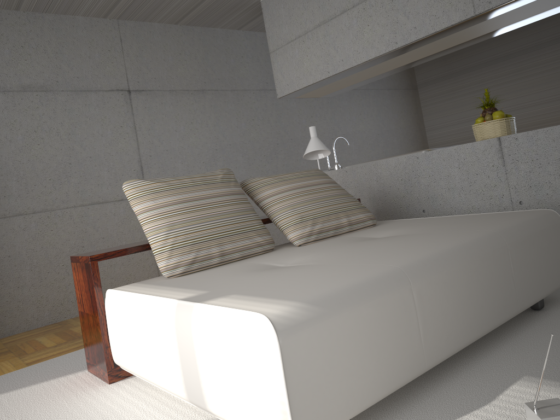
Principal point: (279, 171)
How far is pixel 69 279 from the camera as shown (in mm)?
4841

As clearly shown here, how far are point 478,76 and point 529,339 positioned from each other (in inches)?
257

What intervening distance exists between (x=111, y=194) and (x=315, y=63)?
2.60 m

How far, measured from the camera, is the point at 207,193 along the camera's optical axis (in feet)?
9.94

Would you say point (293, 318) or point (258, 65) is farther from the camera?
point (258, 65)

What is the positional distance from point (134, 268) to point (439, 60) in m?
6.25

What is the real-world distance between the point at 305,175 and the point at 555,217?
1642 millimetres

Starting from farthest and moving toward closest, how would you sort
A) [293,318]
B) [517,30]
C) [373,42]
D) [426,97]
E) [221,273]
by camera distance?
[426,97] → [517,30] → [373,42] → [221,273] → [293,318]

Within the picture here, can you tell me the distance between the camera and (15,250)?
4.59 m

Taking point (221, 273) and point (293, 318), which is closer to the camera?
point (293, 318)

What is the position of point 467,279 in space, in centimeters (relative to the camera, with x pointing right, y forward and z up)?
(82, 212, -47)

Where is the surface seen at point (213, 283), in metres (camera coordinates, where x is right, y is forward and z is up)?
(-0.31, 2.26, -0.53)

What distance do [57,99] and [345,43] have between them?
118 inches

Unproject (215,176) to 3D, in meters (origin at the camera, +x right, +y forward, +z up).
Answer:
(-0.43, 3.21, -0.04)

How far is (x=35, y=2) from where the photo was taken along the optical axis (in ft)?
15.7

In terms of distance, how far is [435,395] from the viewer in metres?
1.90

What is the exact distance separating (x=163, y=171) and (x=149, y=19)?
1.81 meters

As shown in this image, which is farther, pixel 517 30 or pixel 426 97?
pixel 426 97

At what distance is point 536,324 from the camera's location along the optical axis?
247 centimetres

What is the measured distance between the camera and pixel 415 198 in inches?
170

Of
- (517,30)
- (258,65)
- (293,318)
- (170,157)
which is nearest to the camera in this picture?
(293,318)

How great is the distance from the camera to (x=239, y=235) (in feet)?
9.64

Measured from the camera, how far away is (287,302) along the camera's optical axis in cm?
163
